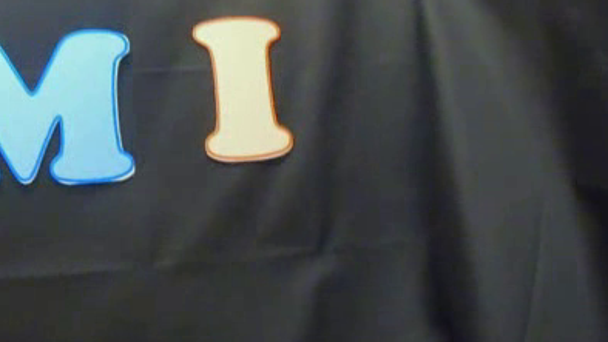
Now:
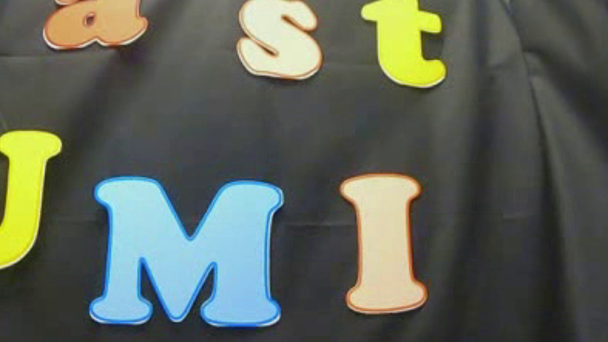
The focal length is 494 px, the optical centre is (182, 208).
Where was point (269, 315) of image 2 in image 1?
[123, 168]
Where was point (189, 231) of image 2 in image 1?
[30, 86]
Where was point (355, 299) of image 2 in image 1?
[215, 147]
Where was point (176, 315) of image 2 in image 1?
[25, 176]
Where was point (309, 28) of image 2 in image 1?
out of view
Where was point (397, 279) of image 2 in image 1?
[259, 124]
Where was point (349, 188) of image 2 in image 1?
[201, 32]
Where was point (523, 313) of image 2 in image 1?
[401, 163]
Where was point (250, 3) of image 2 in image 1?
out of view
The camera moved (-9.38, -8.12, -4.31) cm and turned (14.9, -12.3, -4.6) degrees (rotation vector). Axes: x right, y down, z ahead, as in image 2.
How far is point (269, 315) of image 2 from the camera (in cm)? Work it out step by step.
Match in image 1: (123, 168)
Lens distortion: too large to triangulate
Depth ≈ 94.2 cm
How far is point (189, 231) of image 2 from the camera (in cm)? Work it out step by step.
Match in image 1: (30, 86)
Lens distortion: too large to triangulate
Depth ≈ 98.4 cm
